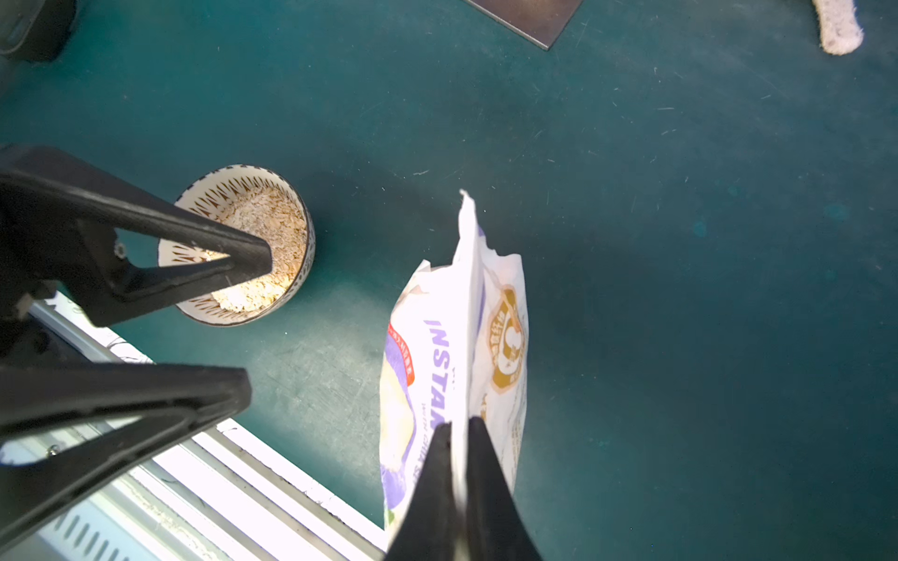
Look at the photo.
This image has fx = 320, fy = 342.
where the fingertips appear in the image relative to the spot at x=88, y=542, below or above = above
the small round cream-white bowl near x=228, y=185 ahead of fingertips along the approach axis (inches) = 7.6
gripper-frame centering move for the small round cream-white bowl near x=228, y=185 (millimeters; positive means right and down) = (-181, -30)
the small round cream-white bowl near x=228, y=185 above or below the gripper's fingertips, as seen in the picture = above
